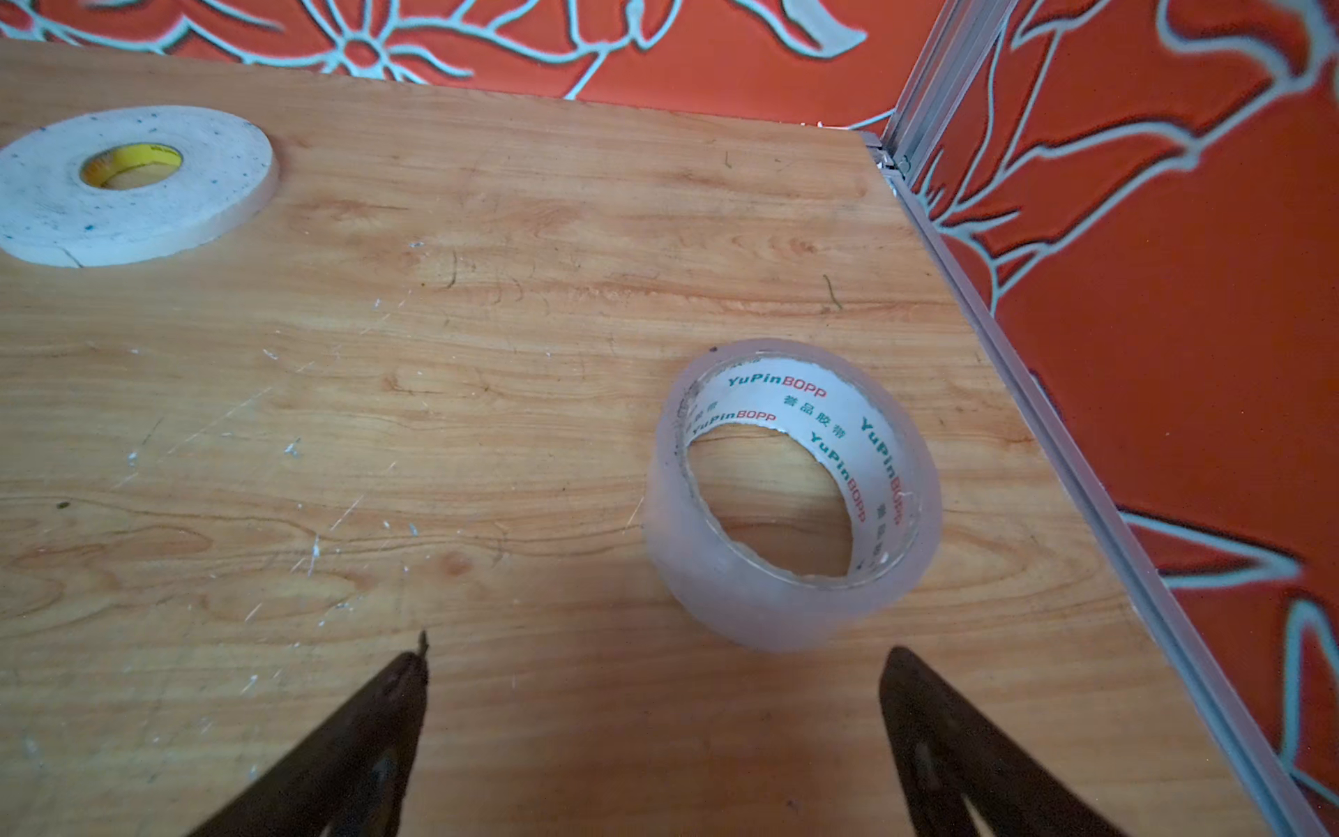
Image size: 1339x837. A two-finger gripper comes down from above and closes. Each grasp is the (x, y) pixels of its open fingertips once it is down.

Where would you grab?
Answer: [[618, 465], [713, 474]]

